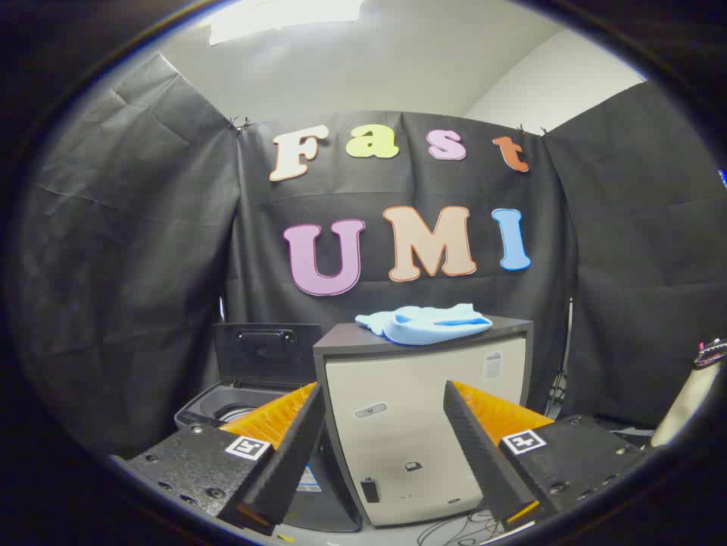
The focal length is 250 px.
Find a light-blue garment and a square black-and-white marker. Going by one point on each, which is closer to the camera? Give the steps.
Light-blue garment: at (410, 324), depth ≈ 35.1 cm
Square black-and-white marker: at (524, 440), depth ≈ 6.2 cm
Compare the depths: 6.2 < 35.1
Answer: square black-and-white marker
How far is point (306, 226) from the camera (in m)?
0.858
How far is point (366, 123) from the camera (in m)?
0.917
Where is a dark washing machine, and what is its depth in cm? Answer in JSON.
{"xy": [265, 351], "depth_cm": 61.4}
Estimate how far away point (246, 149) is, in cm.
84.2
